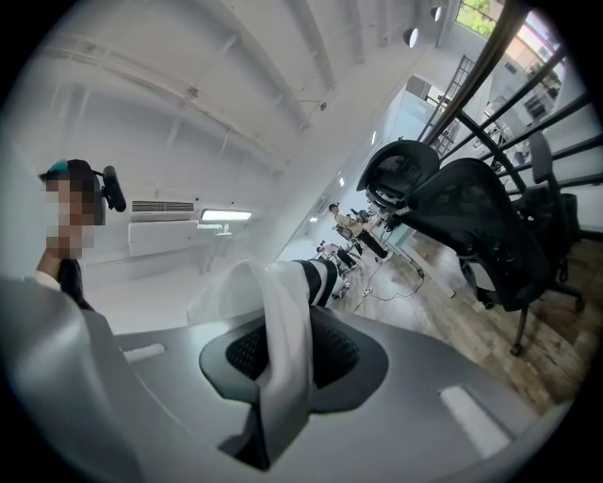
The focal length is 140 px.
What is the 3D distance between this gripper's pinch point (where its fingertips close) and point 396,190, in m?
0.454

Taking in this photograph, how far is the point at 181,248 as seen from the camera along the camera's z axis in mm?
1902

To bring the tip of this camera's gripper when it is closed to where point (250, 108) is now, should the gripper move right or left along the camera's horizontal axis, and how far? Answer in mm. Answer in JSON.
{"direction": "left", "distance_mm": 848}

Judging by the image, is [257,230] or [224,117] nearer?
[224,117]

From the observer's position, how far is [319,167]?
349.5 centimetres

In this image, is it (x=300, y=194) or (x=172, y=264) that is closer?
(x=172, y=264)

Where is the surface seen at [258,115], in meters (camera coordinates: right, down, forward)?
(-0.757, -2.251, 2.098)

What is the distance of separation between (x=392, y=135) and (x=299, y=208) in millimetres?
5681

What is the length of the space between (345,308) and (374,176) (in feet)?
9.756

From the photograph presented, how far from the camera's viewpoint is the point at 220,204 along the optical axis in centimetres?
273.5

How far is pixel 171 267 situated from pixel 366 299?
3790 millimetres

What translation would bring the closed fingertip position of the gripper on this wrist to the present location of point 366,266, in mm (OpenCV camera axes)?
(1795, 705, 3457)

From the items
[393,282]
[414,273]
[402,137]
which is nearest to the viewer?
[414,273]

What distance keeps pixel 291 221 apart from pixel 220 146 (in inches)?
97.01

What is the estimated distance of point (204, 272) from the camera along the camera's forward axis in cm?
279.5

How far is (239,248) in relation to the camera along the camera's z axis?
406.4cm

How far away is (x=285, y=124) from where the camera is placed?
2.714 meters

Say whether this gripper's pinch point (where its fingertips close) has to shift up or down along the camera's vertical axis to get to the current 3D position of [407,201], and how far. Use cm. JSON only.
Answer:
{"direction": "up", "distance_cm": 16.0}

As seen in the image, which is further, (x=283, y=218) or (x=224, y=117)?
(x=283, y=218)

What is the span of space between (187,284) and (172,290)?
0.311 metres

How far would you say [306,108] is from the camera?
271.9cm

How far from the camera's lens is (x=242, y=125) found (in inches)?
79.63

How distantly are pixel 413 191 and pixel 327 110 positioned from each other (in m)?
4.436

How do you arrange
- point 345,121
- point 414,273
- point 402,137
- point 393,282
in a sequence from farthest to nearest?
point 402,137
point 345,121
point 393,282
point 414,273

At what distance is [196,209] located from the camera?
2.215 m

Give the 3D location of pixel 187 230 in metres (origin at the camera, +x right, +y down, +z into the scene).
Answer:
(-1.658, -0.109, 1.802)

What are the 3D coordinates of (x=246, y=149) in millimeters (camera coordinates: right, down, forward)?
(-1030, -1706, 2405)
